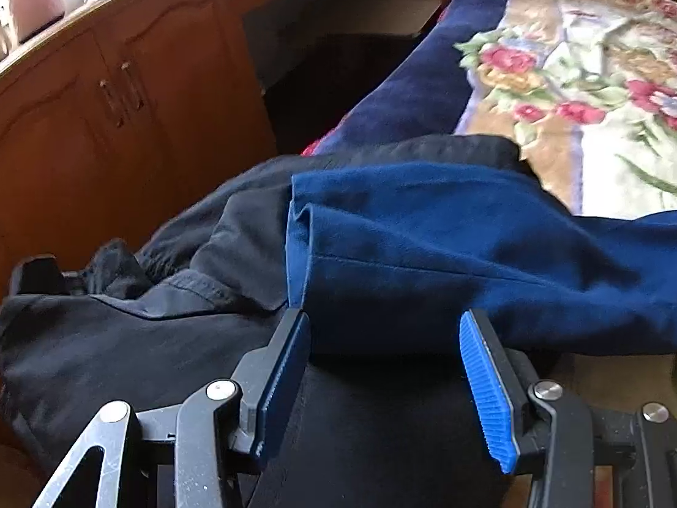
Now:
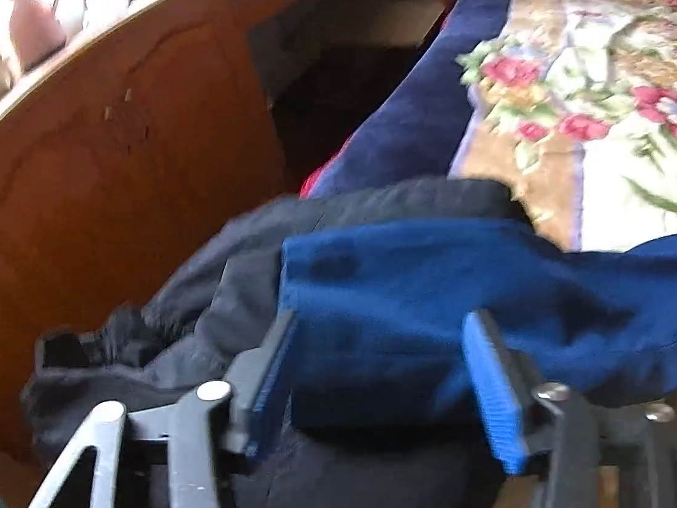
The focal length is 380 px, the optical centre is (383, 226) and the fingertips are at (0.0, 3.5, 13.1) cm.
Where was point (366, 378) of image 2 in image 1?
[390, 291]
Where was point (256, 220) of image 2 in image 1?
[256, 172]
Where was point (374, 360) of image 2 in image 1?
[400, 271]
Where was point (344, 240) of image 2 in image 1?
[356, 175]
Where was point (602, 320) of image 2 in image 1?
[615, 274]
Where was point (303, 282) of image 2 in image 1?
[315, 205]
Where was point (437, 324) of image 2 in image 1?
[459, 251]
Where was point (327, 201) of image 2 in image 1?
[334, 152]
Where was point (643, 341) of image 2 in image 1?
[654, 297]
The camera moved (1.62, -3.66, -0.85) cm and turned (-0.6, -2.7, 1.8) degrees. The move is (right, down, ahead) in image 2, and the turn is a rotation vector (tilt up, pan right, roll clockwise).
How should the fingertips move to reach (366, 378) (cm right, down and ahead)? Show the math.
Same point in image 1: (390, 291)
Lens distortion: too large to triangulate
Depth by eye ≈ 13.7 cm
Right of the camera ≈ -0.7 cm
Down from the camera ≈ 5.8 cm
From the fingertips = (right, down, depth) - fingertips = (-0.7, 5.8, 13.7) - (0.0, 3.5, 13.1) = (-0.7, 2.3, 0.6) cm
If I closed now, would that point be between the fingertips? no
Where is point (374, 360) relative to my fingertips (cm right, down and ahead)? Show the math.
Same point in image 1: (400, 271)
Lens distortion: small
Without the rotation = (400, 271) rotated by (0.6, 2.7, -1.8) degrees = (419, 266)
Shift in y = 266 - 360 = -94 px
Pixels from centre = 266 - 226 = 40 px
Depth = (focal length * move down - pixels from centre * move ahead) / shift = (380 * (-3.66) - 40 * (-0.85)) / (-94) = (-1390.8 - (-34)) / (-94) = -1356.8 / (-94) = 14.4 cm
Right of the camera ≈ -0.3 cm
Down from the camera ≈ 5.3 cm
From the fingertips = (right, down, depth) - fingertips = (-0.3, 5.3, 14.4) - (0.0, 3.5, 13.1) = (-0.3, 1.8, 1.3) cm
If I closed now, would that point be between the fingertips? no
